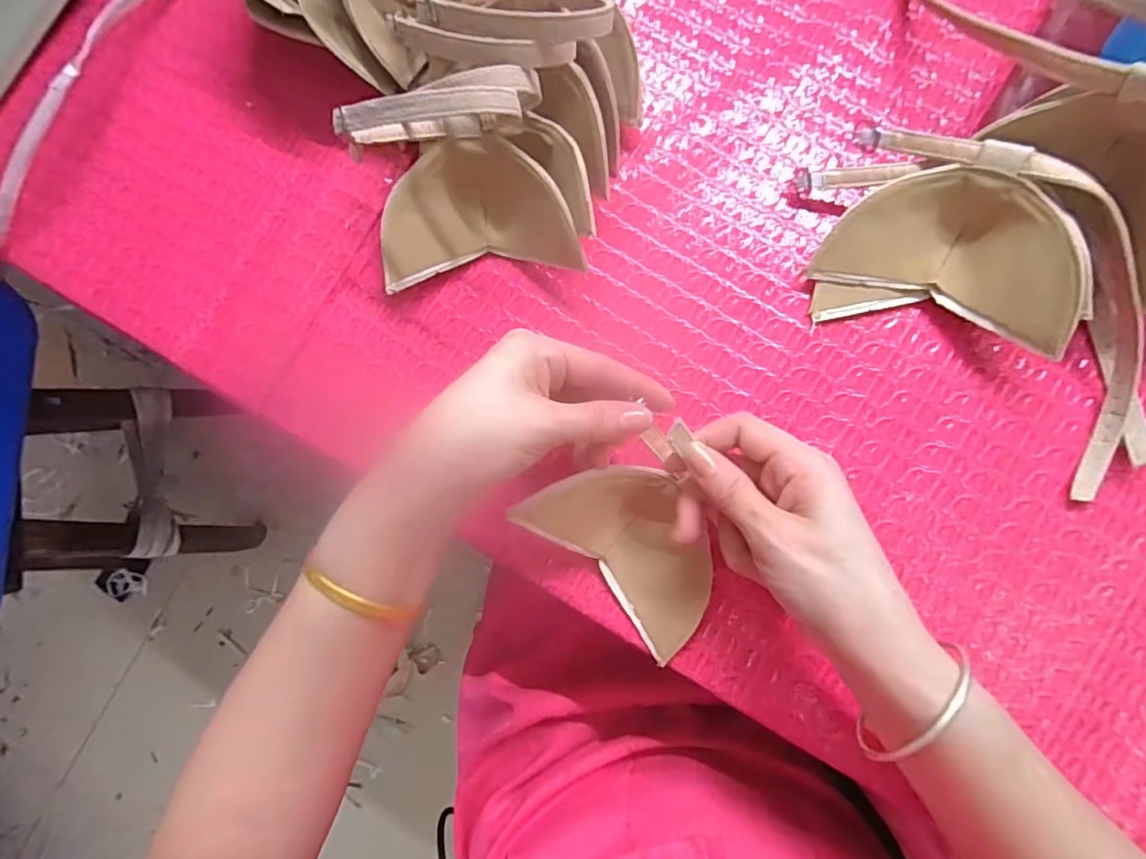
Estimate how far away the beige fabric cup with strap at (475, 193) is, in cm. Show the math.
Opposite edges: (331, 122), (542, 95)
Actual size ≈ 11.1 cm
Size in the image = √((542 - 331)² + (122 - 95)²) = 213 px
Focal length ≈ 550 px
Distance = focal length · actual size / size in the image = 550 · 11.1 / 213 = 28.7 cm
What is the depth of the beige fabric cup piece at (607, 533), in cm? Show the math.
Opposite edges: (523, 499), (680, 651)
Actual size ≈ 10.9 cm
Size in the image = √((680 - 523)² + (651 - 499)²) = 219 px
Distance = focal length · actual size / size in the image = 550 · 10.9 / 219 = 27.4 cm
